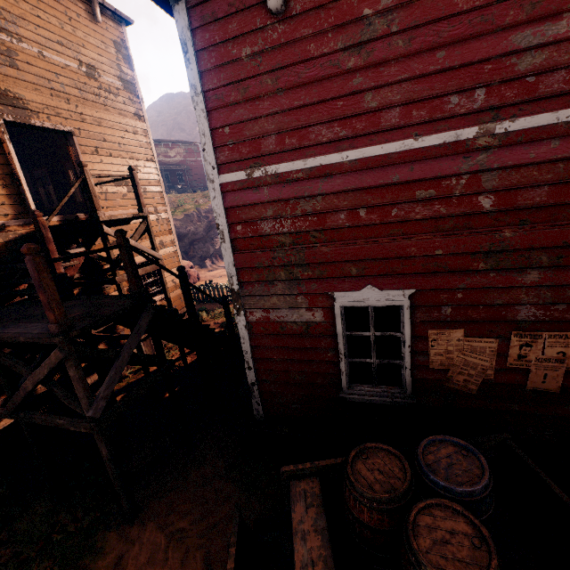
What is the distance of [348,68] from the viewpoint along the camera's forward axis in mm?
3045

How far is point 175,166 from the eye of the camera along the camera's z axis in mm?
37875

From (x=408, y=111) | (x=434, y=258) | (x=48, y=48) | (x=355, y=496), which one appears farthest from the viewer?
(x=48, y=48)

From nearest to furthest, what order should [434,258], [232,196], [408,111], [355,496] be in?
[355,496], [408,111], [434,258], [232,196]

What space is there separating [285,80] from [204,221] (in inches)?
970

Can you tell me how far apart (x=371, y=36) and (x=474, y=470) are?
4374 millimetres

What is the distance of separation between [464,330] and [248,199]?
3233 mm

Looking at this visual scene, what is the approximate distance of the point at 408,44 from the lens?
9.33 feet

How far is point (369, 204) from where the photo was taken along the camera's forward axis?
3400 mm

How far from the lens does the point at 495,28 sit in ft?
8.59

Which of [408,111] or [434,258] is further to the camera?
[434,258]

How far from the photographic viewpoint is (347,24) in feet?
9.66

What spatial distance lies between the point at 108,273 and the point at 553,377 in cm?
1013

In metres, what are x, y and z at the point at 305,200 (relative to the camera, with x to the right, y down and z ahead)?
(0.25, -1.07, 3.62)

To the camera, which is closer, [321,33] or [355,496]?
[355,496]

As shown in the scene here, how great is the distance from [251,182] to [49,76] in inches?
305

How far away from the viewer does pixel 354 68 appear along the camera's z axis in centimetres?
303

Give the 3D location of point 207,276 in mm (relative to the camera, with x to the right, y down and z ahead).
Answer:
(-5795, -636, 21438)

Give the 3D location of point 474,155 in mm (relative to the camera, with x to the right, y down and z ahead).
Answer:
(1971, -1350, 2969)

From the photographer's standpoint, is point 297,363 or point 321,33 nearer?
point 321,33

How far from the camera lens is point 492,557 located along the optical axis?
80.0 inches

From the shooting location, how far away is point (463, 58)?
2750 millimetres

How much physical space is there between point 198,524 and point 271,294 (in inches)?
150
